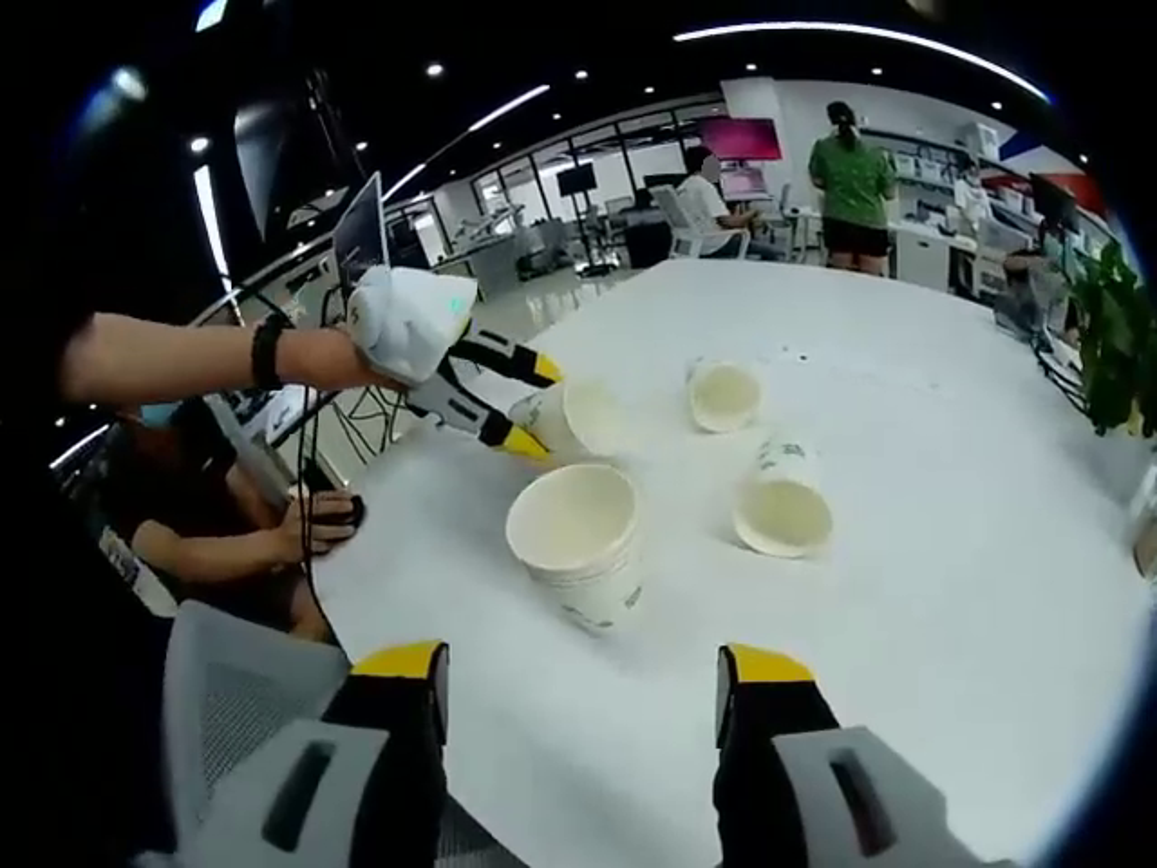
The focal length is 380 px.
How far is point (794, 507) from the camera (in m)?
0.23
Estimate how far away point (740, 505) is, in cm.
26.0
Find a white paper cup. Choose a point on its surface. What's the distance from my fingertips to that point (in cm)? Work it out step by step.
Where the fingertips would meet: at (612, 621), depth ≈ 12.8 cm
White paper cup: at (572, 523), depth ≈ 20.7 cm
Forward = object depth − fingertip depth = 20.7 − 12.8 = 7.9 cm
Right of the fingertips ≈ -1.6 cm
Down from the fingertips ≈ -2.4 cm
Straight-line distance = √(forward² + right² + down²) = √(7.9² + (-1.6)² + (-2.4)²) = 8.4 cm
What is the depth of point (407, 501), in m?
0.43
